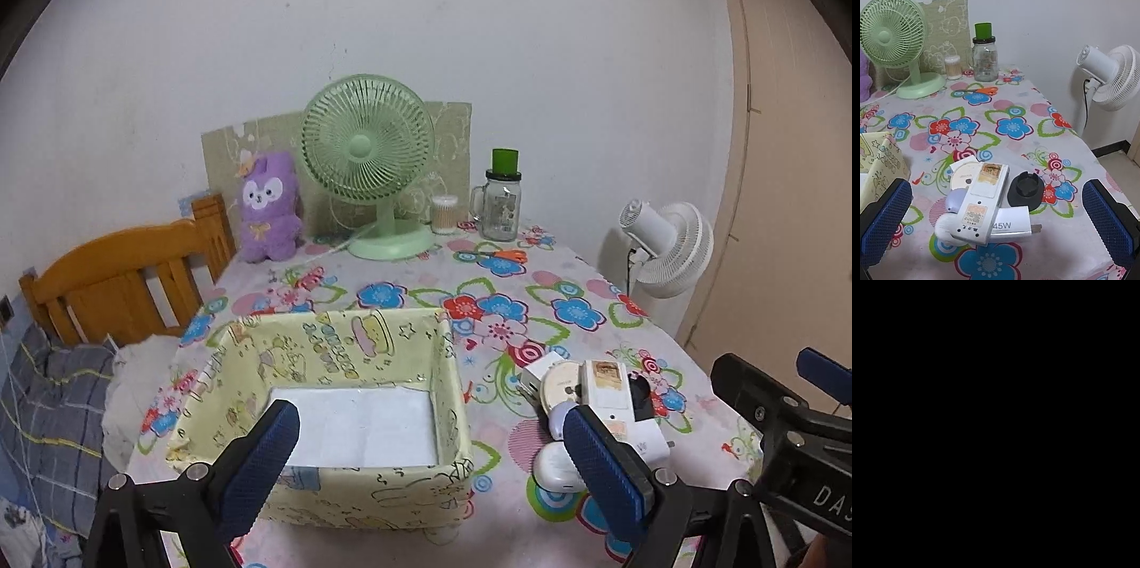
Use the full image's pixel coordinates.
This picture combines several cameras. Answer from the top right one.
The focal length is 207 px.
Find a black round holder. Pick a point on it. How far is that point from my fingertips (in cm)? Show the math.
Where the fingertips would meet: at (998, 178), depth ≈ 12.9 cm
Black round holder: at (1026, 189), depth ≈ 30.5 cm
Forward = object depth − fingertip depth = 30.5 − 12.9 = 17.6 cm
Right of the fingertips ≈ 4.6 cm
Down from the fingertips ≈ 6.7 cm
Straight-line distance = √(forward² + right² + down²) = √(17.6² + 4.6² + 6.7²) = 19.4 cm
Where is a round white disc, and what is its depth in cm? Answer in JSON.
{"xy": [966, 176], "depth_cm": 30.1}
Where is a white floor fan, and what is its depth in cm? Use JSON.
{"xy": [1115, 77], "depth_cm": 67.6}
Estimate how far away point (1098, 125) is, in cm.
111.6
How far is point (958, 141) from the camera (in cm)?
41.4
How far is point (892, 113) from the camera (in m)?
0.53
